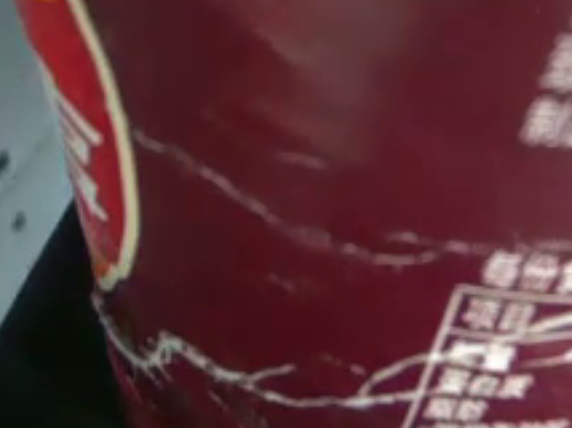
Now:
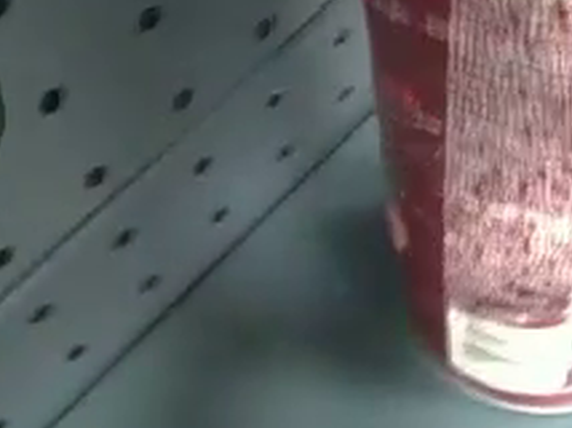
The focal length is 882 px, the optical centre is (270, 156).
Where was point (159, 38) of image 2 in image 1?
out of view
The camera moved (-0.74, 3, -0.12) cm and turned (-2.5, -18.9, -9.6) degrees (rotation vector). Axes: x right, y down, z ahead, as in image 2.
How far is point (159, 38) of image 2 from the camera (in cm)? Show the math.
Same point in image 1: out of view, so can't triangulate
Depth ≈ 16.4 cm
